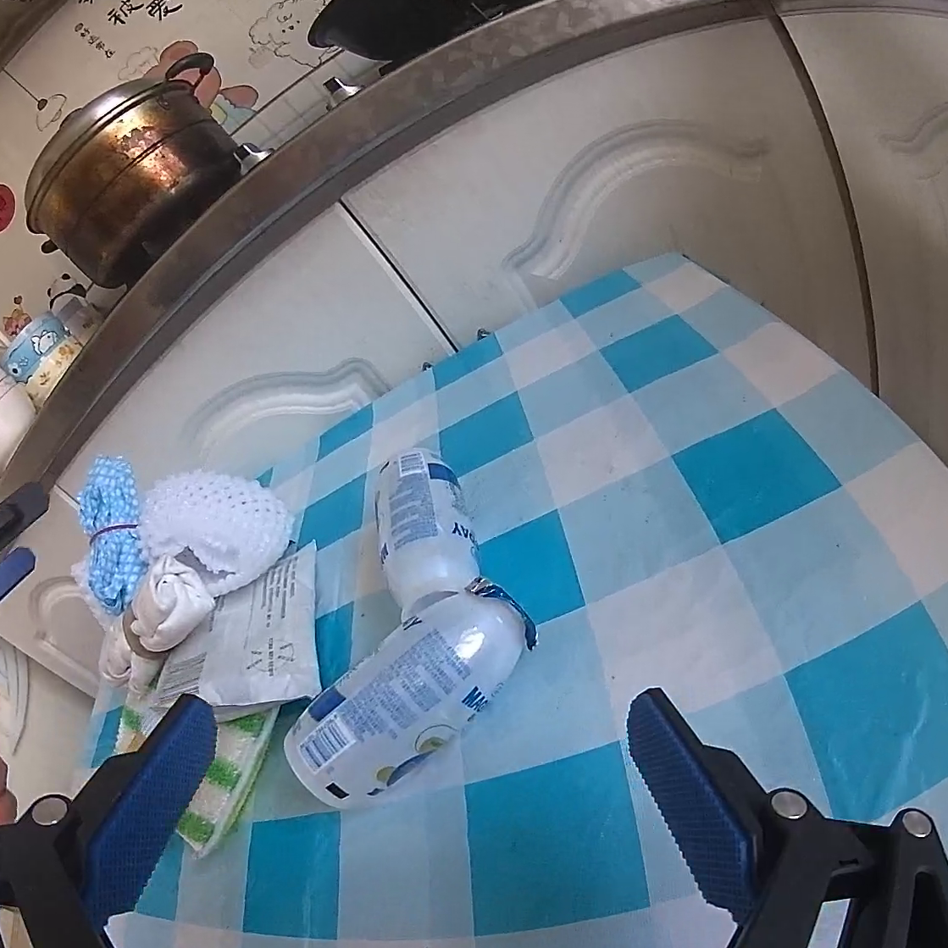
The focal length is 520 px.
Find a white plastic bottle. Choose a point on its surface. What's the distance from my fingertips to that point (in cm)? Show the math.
Where the fingertips would meet: at (430, 696), depth: about 12.9 cm
White plastic bottle: at (439, 667), depth: about 16.4 cm
Ahead = object depth - fingertip depth = 16.4 - 12.9 = 3.5 cm
Right of the fingertips: about 0.3 cm
Down from the fingertips: about 0.0 cm
Total distance = sqrt(ahead^2 + right^2 + down^2) = sqrt(3.5^2 + 0.3^2 + 0.0^2) = 3.5 cm
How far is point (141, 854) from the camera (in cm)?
7.1
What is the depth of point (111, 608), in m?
0.26
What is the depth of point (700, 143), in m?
0.27
